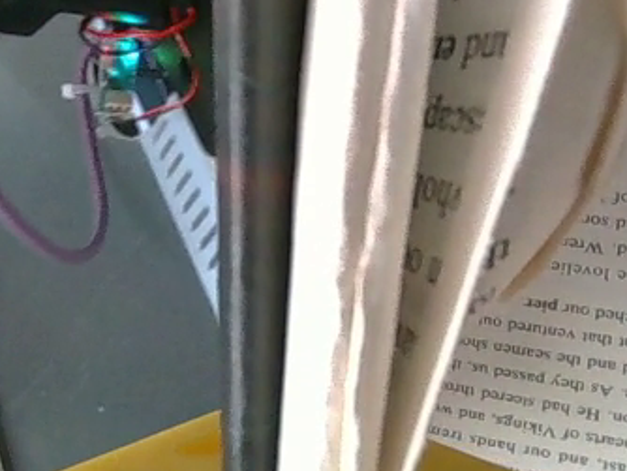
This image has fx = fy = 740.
The real-world distance between pixel (91, 139) and pixel (47, 128) is approximately 7.5 cm.
Measured from the camera, pixel (115, 188) is 40.3 cm away.
In the comparison between pixel (91, 139) and pixel (616, 455), the closer to the camera is pixel (616, 455).
Pixel (47, 128) lies at roughly 46.4 cm from the camera.
The distance from the camera to pixel (581, 248) is 20.6 cm.
In camera coordinates, pixel (183, 188) has a depth of 35.6 cm.
The picture puts pixel (130, 132) at a depth of 38.8 cm.
